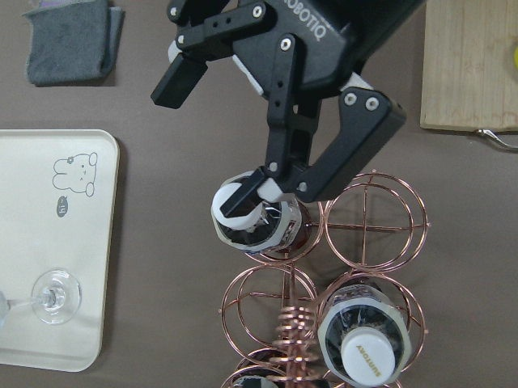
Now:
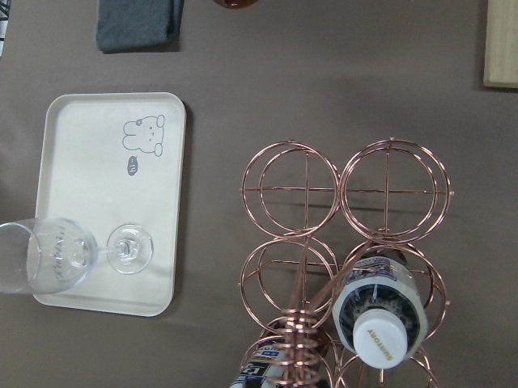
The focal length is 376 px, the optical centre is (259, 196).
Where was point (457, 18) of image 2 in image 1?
[394, 58]
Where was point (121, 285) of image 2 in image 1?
[45, 337]
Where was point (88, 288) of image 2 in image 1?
[10, 341]
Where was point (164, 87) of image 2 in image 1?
[98, 124]
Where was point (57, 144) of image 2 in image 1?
out of view
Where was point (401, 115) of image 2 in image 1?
hidden
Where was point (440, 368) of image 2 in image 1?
out of view
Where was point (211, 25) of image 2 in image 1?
[148, 60]
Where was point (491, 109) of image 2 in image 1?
[428, 151]
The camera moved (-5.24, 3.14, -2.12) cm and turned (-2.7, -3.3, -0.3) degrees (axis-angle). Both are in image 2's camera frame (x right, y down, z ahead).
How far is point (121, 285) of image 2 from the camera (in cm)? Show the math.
Same point in image 1: (45, 337)
Lens distortion: small
Without the rotation = (45, 337) rotated by (2.7, 3.3, 0.3) degrees = (75, 312)
Parallax in x = 75 − 121 = -46 px
Pixels from centre = 75 − 259 = -184 px
Depth = (focal length × move right − pixels from centre × move ahead) / parallax = (376 × (-5.24) − (-184) × (-2.12)) / (-46) = (-1970.24 − 390.08) / (-46) = -2360.32 / (-46) = 51.3 cm
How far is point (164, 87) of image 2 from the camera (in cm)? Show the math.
Same point in image 1: (98, 124)
Lens distortion: small
Without the rotation = (98, 124) rotated by (2.7, 3.3, 0.3) degrees = (122, 107)
Parallax in x = 122 − 164 = -42 px
Pixels from centre = 122 − 259 = -137 px
Depth = (focal length × move right − pixels from centre × move ahead) / parallax = (376 × (-5.24) − (-137) × (-2.12)) / (-42) = (-1970.24 − 290.44) / (-42) = -2260.68 / (-42) = 53.8 cm
